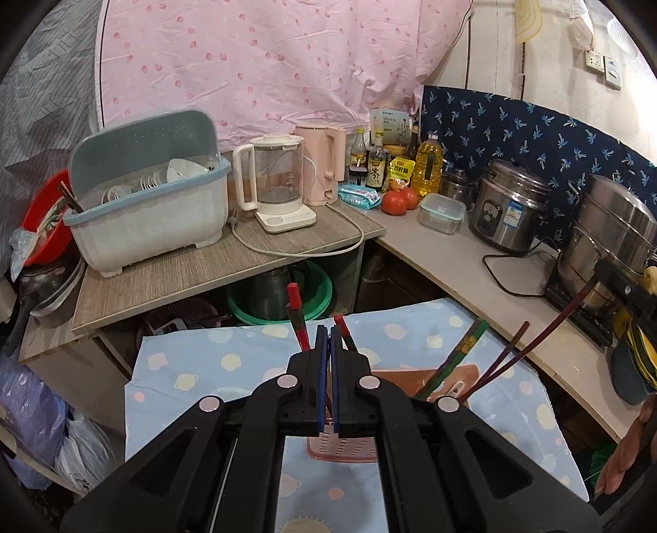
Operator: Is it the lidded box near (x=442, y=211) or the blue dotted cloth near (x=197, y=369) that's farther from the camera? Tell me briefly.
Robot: My answer is the lidded box.
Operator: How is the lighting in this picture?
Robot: Bright and fairly even
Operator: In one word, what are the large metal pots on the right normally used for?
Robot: Cooking
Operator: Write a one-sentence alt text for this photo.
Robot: A black gripper reaches over a cloth-covered table in a cluttered kitchen with pots, bottles and a dish rack.
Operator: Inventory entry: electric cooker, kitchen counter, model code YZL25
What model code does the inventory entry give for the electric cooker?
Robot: Model code YZL25
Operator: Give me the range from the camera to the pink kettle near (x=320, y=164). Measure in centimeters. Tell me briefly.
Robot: The camera is 67.7 centimetres from the pink kettle near (x=320, y=164).
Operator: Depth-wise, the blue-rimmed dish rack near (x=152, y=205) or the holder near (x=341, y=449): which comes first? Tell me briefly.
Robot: The holder is in front.
